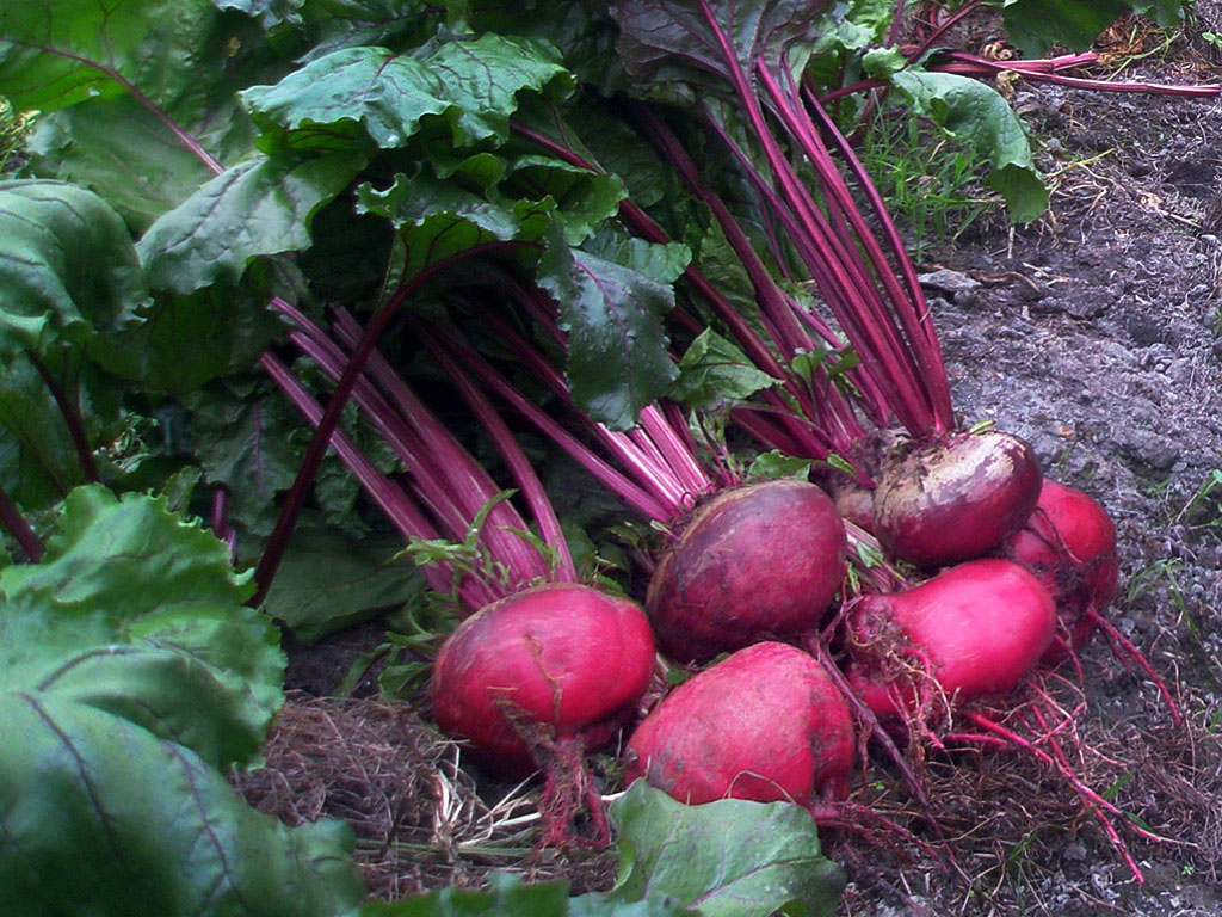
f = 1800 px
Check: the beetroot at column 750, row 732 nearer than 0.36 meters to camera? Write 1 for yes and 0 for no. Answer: 0
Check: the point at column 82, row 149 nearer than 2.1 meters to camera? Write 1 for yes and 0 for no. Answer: 1
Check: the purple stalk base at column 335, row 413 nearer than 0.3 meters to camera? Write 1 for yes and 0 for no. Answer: 0
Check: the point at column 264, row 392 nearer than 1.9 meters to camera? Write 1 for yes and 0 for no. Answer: 1
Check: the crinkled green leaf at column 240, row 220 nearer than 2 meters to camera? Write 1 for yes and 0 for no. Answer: 1
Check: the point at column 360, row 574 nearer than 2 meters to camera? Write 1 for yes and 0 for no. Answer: 1
